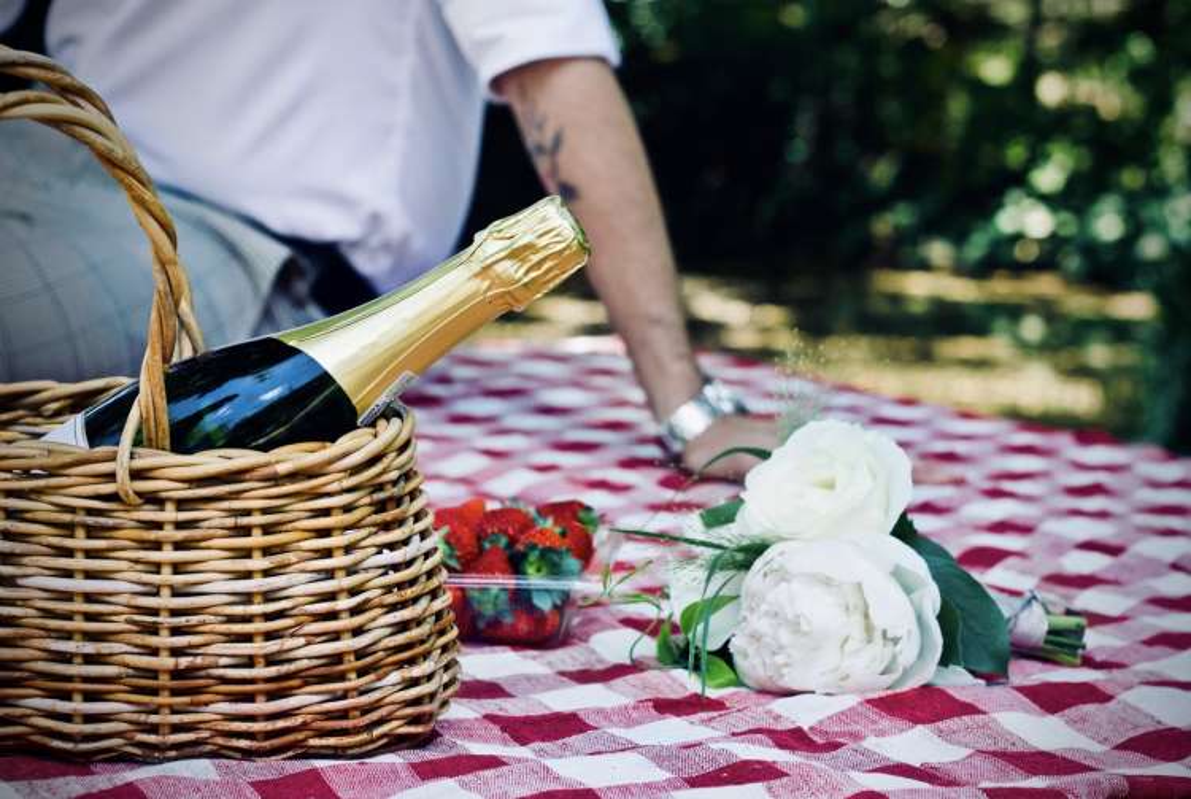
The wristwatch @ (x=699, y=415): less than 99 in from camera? Yes
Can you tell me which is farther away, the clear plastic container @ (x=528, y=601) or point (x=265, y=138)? point (x=265, y=138)
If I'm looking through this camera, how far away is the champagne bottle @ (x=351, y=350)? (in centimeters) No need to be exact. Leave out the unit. 94
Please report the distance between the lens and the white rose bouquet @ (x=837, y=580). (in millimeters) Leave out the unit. 966
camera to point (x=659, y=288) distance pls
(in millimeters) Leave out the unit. 1452
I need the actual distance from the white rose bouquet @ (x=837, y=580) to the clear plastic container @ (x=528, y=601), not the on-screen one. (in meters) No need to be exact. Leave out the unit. 0.18
